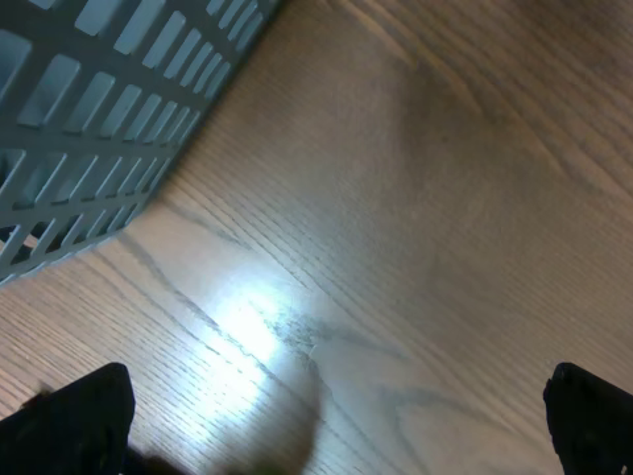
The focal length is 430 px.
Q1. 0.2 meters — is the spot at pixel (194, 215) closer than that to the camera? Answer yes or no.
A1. No.

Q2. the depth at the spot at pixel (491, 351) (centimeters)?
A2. Roughly 32 centimeters.

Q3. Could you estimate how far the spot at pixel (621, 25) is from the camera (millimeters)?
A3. Roughly 289 millimeters.

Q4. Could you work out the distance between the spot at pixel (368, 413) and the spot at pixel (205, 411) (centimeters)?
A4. Roughly 13 centimeters.

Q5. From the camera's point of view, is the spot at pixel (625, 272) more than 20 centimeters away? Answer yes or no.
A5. Yes.

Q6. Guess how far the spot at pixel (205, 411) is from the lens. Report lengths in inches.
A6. Roughly 14 inches.

